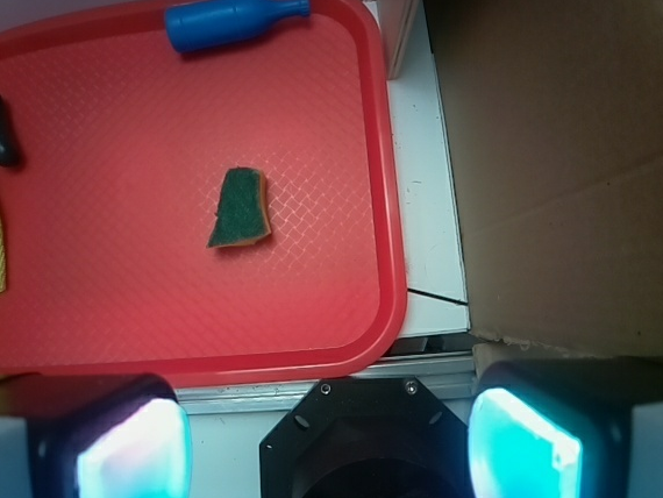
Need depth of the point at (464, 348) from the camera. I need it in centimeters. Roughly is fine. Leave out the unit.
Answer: 30
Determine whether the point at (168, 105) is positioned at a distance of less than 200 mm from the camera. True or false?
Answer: False
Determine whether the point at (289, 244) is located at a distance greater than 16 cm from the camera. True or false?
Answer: True
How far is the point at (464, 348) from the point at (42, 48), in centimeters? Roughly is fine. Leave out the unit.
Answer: 44
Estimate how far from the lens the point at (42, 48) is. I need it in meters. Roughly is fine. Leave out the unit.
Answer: 0.31
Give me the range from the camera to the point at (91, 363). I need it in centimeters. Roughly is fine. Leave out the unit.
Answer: 29
